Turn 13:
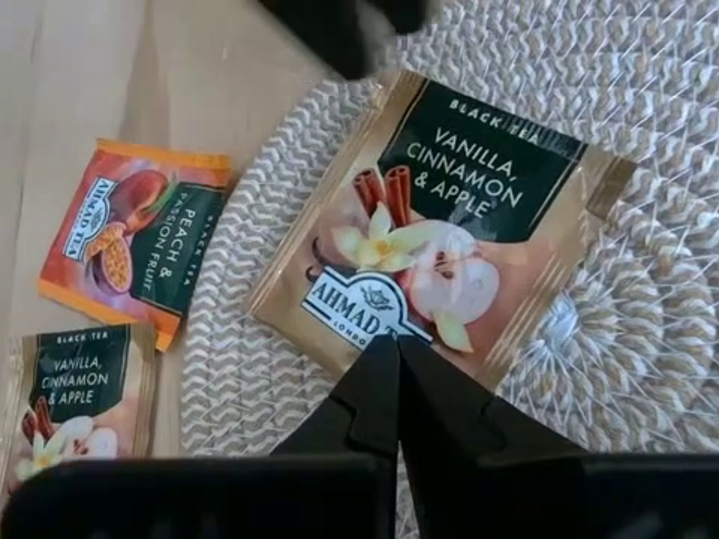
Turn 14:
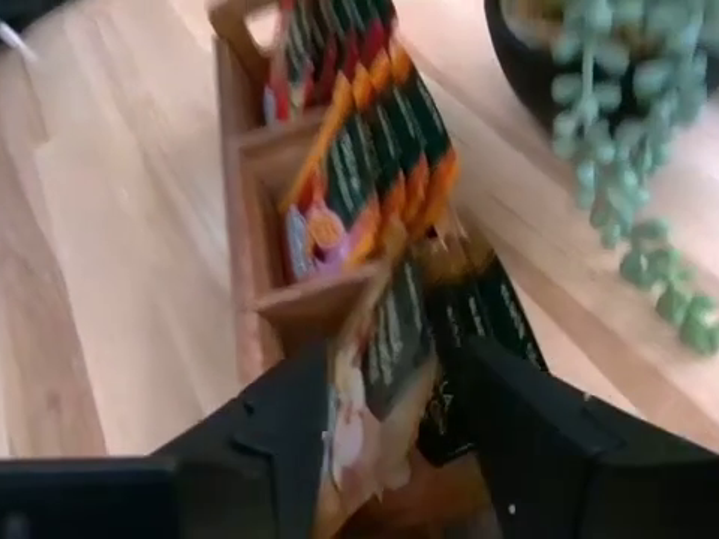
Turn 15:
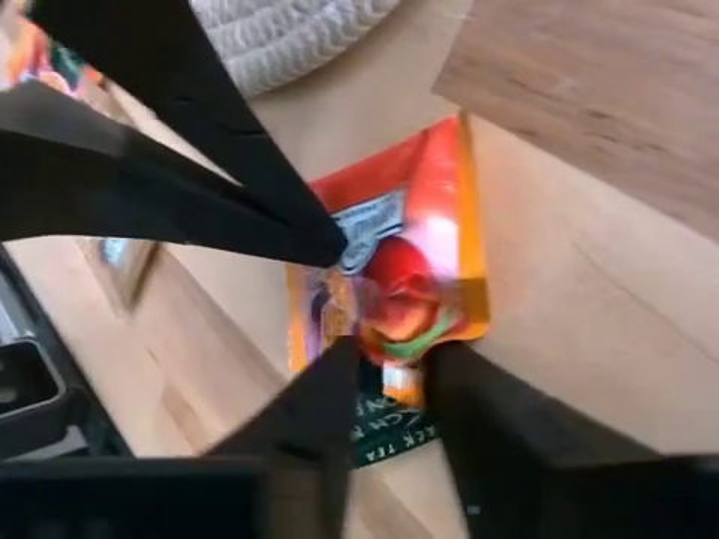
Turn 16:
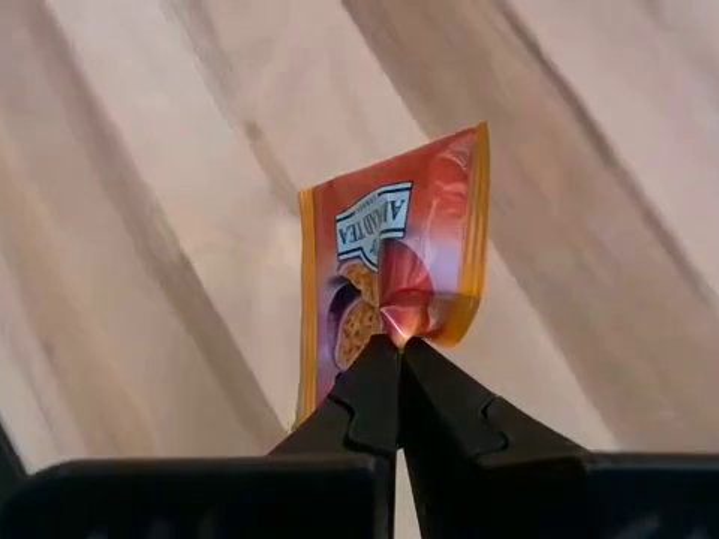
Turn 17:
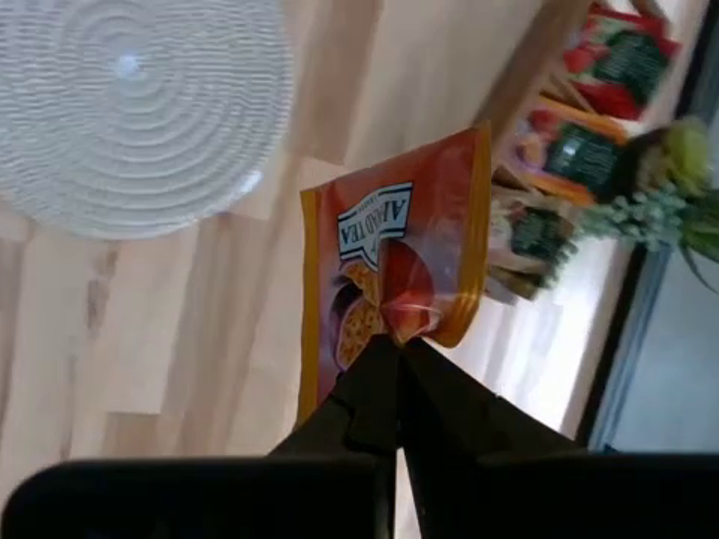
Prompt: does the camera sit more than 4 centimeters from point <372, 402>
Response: Yes.

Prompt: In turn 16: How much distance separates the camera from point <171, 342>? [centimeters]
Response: Approximately 16.4 centimeters.

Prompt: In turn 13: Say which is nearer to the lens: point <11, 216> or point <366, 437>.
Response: Point <366, 437>.

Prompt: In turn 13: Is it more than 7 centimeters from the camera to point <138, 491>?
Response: No.

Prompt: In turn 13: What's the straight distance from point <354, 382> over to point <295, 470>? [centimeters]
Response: Approximately 4.6 centimeters.

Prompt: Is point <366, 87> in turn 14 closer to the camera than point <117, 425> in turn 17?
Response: Yes.

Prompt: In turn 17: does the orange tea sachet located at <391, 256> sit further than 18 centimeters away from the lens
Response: No.

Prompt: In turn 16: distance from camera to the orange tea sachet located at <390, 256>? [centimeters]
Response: Approximately 10.5 centimeters.

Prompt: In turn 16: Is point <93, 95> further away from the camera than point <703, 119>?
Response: Yes.

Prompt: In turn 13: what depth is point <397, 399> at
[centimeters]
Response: Approximately 7.5 centimeters.

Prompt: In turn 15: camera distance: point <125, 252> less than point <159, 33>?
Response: No.

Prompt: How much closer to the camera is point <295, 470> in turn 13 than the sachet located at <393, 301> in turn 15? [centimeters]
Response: 6.9 centimeters.

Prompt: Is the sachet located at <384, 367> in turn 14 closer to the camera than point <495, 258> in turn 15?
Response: No.

